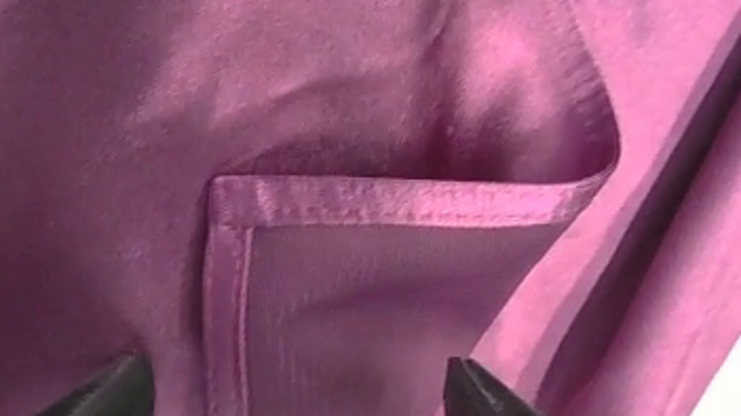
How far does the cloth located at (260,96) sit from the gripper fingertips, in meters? 0.050 m
